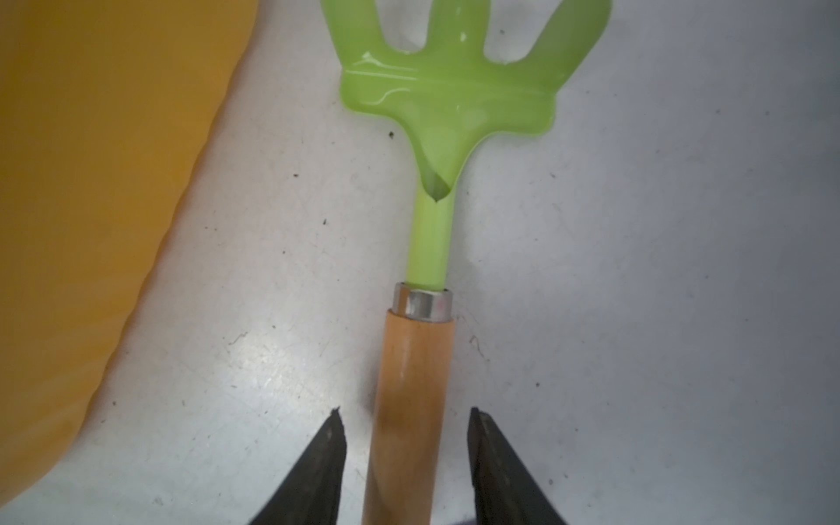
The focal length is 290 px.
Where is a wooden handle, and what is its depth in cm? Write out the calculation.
Position in the image: (418, 343)
Opposite edges: (374, 417), (441, 426)
Apparent size = √((441 − 374)² + (426 − 417)²) = 68 px
True size ≈ 2.1 cm
Distance from the camera = focal length × true size ÷ apparent size = 290 × 2.1 ÷ 68 = 9.0 cm
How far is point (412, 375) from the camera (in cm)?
8.7
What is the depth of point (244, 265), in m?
0.108
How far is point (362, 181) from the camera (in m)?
0.106
